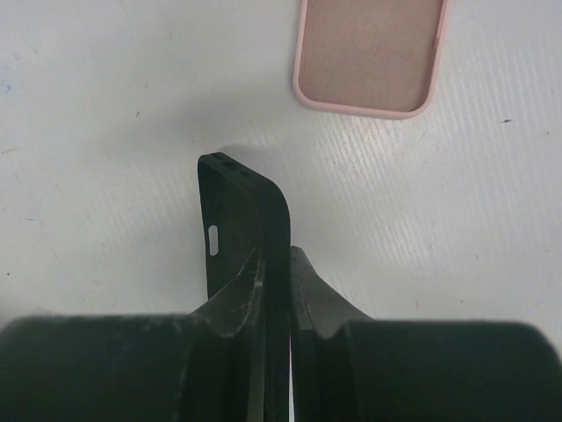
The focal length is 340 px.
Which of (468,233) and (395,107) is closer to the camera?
(395,107)

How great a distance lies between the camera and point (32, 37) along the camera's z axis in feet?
0.629

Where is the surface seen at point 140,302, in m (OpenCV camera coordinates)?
(-0.093, 0.057, 0.223)

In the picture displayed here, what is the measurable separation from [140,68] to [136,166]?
0.056 metres

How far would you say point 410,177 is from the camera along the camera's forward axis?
0.657 ft

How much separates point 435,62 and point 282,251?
0.460ft

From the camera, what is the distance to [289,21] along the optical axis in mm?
185

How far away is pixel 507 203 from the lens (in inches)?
7.94

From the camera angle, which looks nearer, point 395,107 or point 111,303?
point 395,107

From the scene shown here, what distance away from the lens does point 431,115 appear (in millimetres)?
192

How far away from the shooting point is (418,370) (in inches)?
1.21

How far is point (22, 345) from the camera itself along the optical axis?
0.107ft

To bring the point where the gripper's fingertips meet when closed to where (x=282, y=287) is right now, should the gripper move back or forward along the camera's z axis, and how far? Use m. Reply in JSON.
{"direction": "back", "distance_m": 0.035}

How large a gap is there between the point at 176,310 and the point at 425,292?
6.31 inches

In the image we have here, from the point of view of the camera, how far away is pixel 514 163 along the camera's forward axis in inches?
7.75

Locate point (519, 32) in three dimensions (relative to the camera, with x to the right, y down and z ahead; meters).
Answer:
(0.128, -0.099, 0.182)

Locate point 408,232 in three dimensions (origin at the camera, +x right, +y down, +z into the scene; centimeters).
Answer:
(7.7, 1.0, 20.7)

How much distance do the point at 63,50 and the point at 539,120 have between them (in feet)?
0.893

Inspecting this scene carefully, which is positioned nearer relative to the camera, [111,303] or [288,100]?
[288,100]

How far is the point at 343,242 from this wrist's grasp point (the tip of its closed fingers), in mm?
72

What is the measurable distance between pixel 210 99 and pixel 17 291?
179 mm

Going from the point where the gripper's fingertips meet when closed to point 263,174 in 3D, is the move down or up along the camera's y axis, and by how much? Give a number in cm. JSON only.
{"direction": "up", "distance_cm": 4.2}

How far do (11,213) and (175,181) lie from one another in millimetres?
107

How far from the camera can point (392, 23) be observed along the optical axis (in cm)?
17.9

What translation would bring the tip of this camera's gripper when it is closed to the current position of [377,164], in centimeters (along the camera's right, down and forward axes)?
(5.7, -4.7, 5.0)
